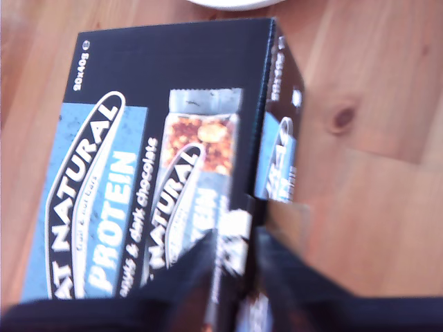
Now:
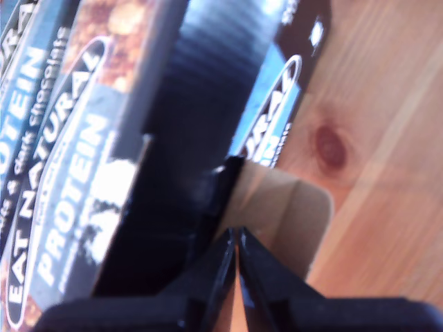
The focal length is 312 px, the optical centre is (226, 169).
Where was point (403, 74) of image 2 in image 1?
hidden
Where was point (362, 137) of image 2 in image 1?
hidden
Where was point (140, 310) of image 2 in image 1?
on the gripper
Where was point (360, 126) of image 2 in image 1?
hidden
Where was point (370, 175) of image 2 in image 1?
hidden
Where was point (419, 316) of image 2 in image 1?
on the gripper
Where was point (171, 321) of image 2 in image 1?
on the gripper
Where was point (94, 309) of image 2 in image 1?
on the gripper
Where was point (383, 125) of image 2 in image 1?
hidden
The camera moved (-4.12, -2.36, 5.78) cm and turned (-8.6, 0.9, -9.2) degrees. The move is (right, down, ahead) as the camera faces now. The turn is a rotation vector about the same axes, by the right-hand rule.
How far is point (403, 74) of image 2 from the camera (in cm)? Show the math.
Same point in image 1: hidden, so can't triangulate
Depth ≈ 17.3 cm
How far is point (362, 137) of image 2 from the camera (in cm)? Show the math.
Same point in image 1: hidden, so can't triangulate
Depth ≈ 17.9 cm
